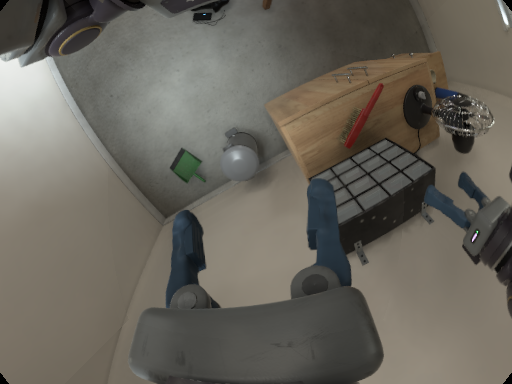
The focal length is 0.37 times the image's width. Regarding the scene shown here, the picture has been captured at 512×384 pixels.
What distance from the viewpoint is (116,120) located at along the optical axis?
1.279 meters

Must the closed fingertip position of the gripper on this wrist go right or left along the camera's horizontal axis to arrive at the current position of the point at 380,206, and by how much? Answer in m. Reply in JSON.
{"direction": "right", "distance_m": 0.363}

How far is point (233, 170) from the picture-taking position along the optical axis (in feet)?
3.850

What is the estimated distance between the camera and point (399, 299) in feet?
1.193

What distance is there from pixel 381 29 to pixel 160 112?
200.7 cm

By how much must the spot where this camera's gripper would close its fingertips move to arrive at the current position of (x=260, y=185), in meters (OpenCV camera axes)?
(0.035, -0.056, 1.196)

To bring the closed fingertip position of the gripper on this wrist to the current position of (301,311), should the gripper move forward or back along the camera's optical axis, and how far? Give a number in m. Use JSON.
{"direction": "back", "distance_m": 0.084}

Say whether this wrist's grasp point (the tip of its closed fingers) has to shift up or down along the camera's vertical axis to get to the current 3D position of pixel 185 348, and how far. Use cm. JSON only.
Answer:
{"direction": "down", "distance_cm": 3.1}

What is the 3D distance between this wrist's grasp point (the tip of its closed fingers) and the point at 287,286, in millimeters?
612

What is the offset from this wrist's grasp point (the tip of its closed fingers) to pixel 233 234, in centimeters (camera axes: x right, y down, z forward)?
(-12.5, 23.1, 92.5)

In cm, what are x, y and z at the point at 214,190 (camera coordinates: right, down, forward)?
(-37.7, -1.4, 168.6)

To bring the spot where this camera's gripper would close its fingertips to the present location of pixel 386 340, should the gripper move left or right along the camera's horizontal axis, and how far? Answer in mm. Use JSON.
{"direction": "right", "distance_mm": 346}

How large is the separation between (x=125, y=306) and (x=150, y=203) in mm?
1064

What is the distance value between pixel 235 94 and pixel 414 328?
1573 mm

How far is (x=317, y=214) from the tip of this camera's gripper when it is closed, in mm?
47

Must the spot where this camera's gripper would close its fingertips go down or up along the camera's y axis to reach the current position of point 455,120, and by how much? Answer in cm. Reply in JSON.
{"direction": "up", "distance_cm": 24.7}

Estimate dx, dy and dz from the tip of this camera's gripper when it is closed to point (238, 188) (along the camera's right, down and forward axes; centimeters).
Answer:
(-13.4, -3.8, 135.3)

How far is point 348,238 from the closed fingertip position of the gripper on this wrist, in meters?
0.512

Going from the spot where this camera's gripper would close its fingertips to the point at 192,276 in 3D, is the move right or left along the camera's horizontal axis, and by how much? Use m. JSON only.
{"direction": "left", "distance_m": 0.028}

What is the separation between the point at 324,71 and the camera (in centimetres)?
116.9
